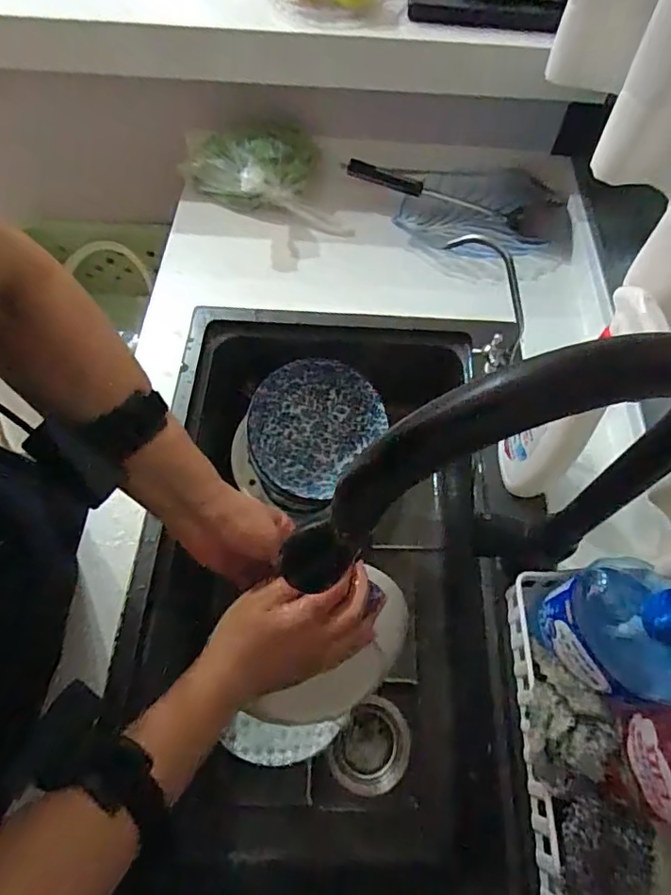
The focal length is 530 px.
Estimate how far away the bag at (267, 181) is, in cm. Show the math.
Endpoints: (185, 180), (352, 231)
Actual span ≈ 27.1 cm
Apparent span = √((352 − 185)² + (231 − 180)²) = 175 px
Depth = focal length × actual span ÷ apparent span = 530 × 27.1 ÷ 175 = 82.1 cm
